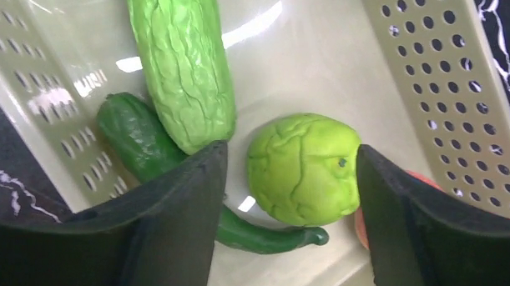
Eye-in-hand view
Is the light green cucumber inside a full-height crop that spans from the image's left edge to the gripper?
Yes
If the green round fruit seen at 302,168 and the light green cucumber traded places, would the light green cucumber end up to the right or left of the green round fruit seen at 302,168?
Right
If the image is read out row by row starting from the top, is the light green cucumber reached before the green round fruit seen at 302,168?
Yes
